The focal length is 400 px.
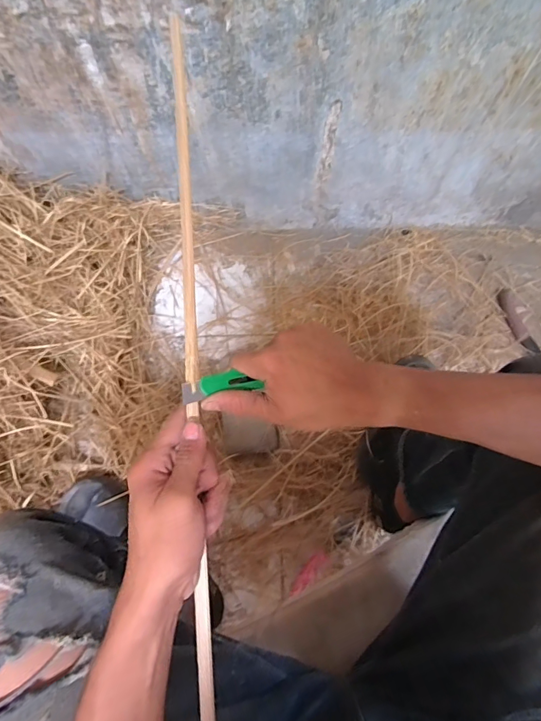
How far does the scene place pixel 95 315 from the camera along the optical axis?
2.828 feet

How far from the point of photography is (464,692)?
41.5 cm

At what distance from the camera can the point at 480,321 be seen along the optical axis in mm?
940

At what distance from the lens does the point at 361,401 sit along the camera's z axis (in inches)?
13.48

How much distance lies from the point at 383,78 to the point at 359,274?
43.5 cm

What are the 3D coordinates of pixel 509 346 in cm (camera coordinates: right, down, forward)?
(57.1, -3.8, 90.5)

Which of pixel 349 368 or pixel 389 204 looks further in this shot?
pixel 389 204

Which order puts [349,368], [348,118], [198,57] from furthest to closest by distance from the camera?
[348,118] > [198,57] > [349,368]

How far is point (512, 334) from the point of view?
0.926 meters

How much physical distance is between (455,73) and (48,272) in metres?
0.866

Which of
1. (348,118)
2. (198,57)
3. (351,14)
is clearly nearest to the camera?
(351,14)

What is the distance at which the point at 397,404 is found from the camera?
33.6 centimetres

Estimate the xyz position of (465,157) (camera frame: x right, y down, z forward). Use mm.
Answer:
(436, -456, 799)

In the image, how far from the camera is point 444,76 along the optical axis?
2.058 feet

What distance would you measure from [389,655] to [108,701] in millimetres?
295

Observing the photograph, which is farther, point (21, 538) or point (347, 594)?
point (347, 594)

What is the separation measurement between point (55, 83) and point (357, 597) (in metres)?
0.939

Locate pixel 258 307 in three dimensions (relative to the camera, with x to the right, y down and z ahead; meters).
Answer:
(-0.027, -0.138, 0.971)

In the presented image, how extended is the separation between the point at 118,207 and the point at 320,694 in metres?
0.904

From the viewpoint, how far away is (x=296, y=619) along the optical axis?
1.877 ft

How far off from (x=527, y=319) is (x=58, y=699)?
3.419 feet

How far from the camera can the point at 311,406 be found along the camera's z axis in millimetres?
342

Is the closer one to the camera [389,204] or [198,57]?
[198,57]
